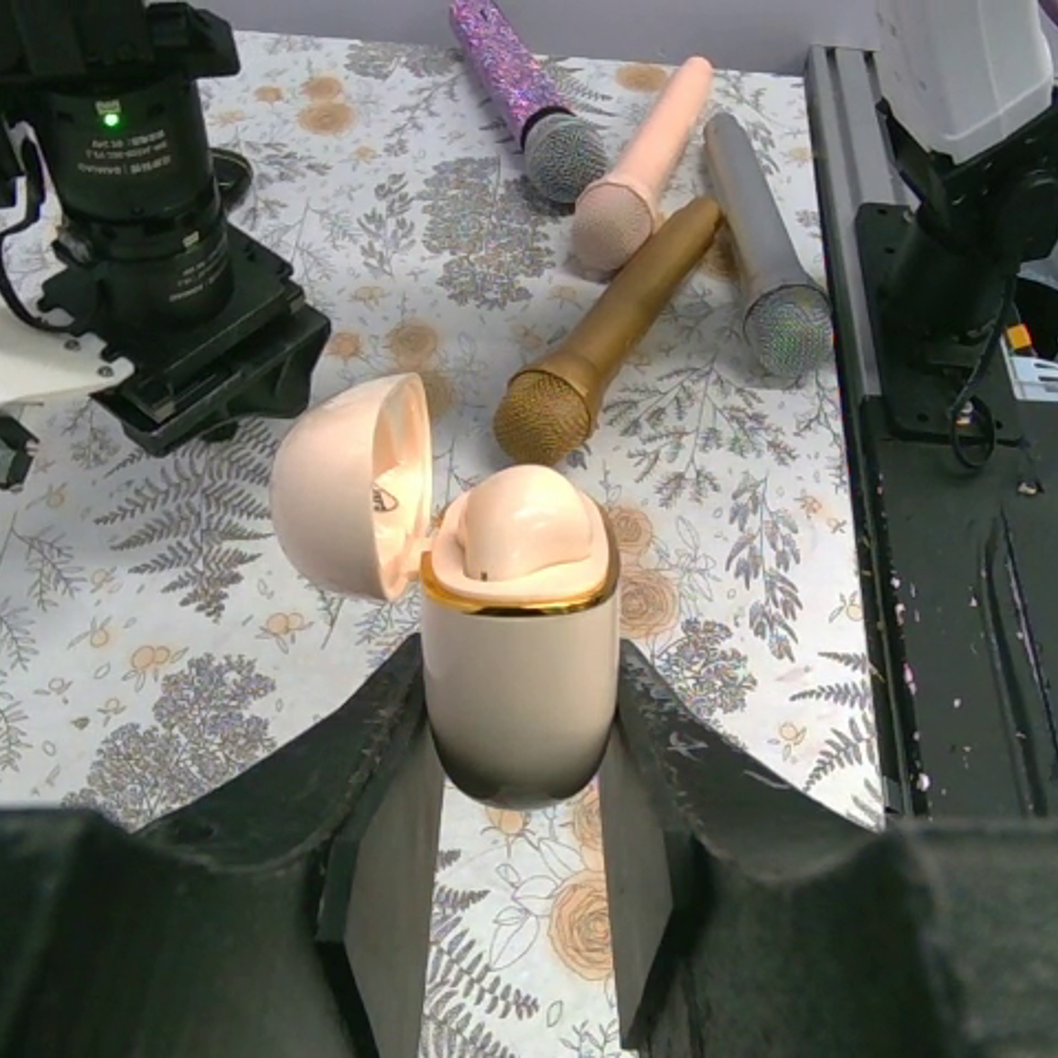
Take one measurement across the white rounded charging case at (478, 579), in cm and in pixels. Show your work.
True size ≈ 5.1 cm
Edge pixels: (342, 394), (603, 749)
Size in pixels = √((603 - 342)² + (749 - 394)²) = 441 px
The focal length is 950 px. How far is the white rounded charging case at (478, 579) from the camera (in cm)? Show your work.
Distance = focal length · true size / size in pixels = 950 · 5.1 / 441 = 11.0 cm
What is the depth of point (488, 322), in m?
0.553
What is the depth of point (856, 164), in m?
0.657
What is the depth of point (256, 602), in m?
0.440
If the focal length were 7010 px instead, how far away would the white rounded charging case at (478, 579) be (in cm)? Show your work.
Distance = focal length · true size / size in pixels = 7010 · 5.1 / 441 = 81.1 cm
